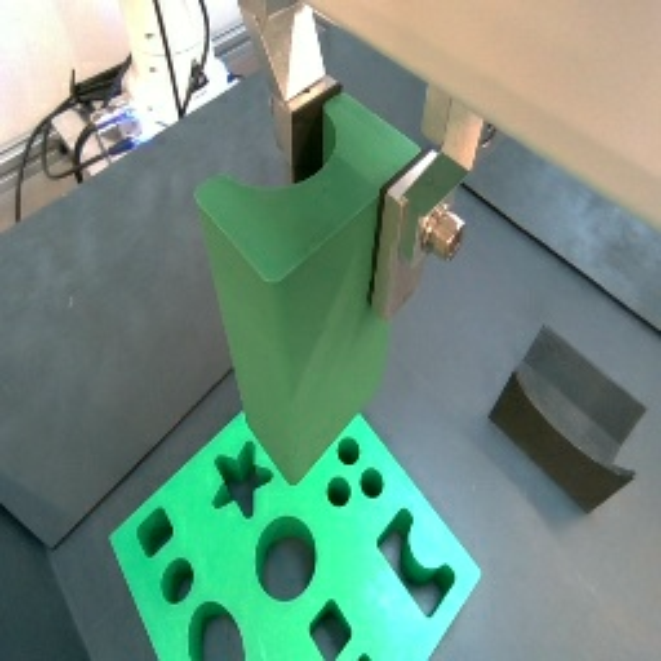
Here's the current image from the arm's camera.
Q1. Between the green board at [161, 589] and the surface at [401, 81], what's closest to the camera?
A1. green board at [161, 589]

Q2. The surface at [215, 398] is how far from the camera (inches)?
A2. 18.3

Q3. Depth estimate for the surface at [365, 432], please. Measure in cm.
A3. 39.6

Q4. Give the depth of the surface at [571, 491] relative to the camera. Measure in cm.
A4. 41.2

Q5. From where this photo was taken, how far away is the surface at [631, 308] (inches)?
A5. 20.7

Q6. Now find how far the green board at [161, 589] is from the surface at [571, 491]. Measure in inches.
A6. 15.7

